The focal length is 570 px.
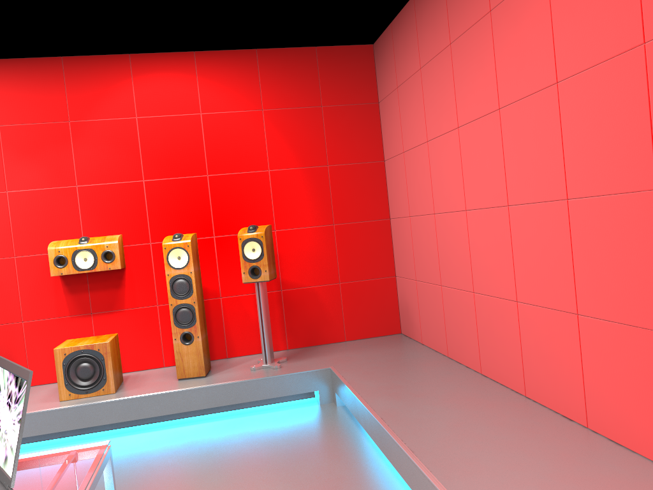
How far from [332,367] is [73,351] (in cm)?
177

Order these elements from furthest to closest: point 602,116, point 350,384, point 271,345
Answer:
point 271,345
point 350,384
point 602,116

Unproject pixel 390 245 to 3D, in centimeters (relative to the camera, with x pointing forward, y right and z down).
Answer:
(489, 55, 1)

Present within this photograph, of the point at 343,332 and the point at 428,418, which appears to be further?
the point at 343,332

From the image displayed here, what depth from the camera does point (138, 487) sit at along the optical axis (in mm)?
2925

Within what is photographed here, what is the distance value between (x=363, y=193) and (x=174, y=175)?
1566 millimetres

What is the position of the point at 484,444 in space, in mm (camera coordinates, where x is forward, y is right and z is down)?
(2408, 675, 849)

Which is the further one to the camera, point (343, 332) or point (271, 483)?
point (343, 332)

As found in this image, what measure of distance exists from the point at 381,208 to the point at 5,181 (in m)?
2.97

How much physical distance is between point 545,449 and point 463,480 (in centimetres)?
43

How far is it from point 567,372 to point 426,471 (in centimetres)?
85

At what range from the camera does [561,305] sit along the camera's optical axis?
2.56 meters

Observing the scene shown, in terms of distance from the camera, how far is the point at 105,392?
3.86 meters

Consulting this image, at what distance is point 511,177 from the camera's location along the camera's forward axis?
9.38 ft

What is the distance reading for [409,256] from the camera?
4510mm

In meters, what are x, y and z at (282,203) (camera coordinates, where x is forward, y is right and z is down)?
(4.70, -0.37, -0.34)

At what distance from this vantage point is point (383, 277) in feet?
16.0

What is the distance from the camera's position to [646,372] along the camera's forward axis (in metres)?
2.08

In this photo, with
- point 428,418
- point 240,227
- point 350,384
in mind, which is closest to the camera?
point 428,418

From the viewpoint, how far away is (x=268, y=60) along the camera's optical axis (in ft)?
15.3

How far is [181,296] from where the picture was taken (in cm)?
403

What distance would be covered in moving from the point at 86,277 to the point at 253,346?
1.42m

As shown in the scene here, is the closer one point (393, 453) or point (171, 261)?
point (393, 453)
